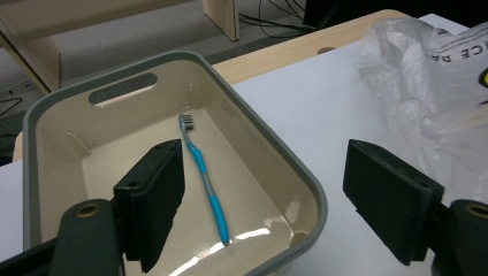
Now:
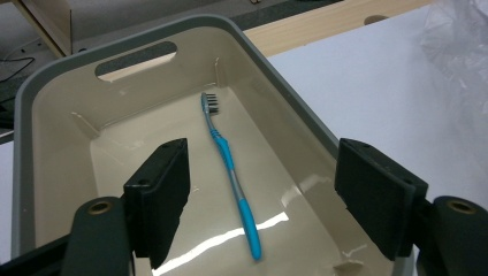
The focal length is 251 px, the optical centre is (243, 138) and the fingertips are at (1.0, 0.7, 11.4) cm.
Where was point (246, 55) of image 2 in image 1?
[213, 80]
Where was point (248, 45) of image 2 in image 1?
[213, 72]
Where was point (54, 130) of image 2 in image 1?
[53, 148]
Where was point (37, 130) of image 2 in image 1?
[40, 147]
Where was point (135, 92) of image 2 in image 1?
[122, 115]
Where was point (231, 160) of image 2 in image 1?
[204, 165]
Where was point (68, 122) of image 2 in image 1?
[64, 142]
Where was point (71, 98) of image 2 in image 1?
[68, 121]
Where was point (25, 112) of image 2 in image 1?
[31, 132]
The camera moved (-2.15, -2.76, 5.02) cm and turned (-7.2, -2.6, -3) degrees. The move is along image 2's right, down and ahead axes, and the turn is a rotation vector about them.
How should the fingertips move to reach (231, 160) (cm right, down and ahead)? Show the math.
Match in image 1: (204, 165)
Lens distortion: small
With the camera's turn undone = (204, 165) rotated by (7.2, 2.6, 3) degrees = (215, 132)
Parallax in y = 132 - 160 = -28 px
Pixels from centre = 132 - 138 = -6 px
Depth = (focal length * move down - pixels from centre * move ahead) / parallax = (251 * (-2.76) - (-6) * 5.02) / (-28) = (-692.76 - (-30.12)) / (-28) = -662.64 / (-28) = 23.7 cm
Right of the camera = (x - centre x) * depth / focal length = (231 - 243) * 23.7 / 251 = -1.1 cm
Down from the camera = (y - centre y) * depth / focal length = (160 - 138) * 23.7 / 251 = 2.1 cm
From the fingertips = (right, down, depth) - fingertips = (-1.1, 2.1, 23.7) - (1.0, 0.7, 11.4) = (-2.1, 1.4, 12.3) cm
Between the fingers? no
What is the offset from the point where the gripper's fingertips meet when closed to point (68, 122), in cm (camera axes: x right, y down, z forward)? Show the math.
Match in image 1: (64, 142)
Lens distortion: small
With the camera's turn undone = (64, 142) rotated by (7.2, 2.6, 3) degrees = (80, 102)
Parallax in y = 102 - 122 = -20 px
Pixels from centre = 102 - 138 = -36 px
Depth = (focal length * move down - pixels from centre * move ahead) / parallax = (251 * (-2.76) - (-36) * 5.02) / (-20) = (-692.76 - (-180.72)) / (-20) = -512.04 / (-20) = 25.6 cm
Right of the camera ~ -18.1 cm
Down from the camera ~ -1.6 cm
From the fingertips = (right, down, depth) - fingertips = (-18.1, -1.6, 25.6) - (1.0, 0.7, 11.4) = (-19.1, -2.3, 14.2) cm
Between the fingers? no
